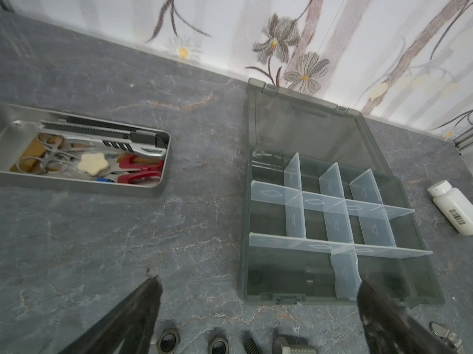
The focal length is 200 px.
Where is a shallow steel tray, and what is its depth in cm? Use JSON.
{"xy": [69, 186], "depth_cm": 23.6}
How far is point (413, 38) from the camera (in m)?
0.42
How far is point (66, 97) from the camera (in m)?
0.29
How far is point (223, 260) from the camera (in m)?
0.26
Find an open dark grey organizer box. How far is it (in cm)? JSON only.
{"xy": [246, 232], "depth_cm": 23.5}
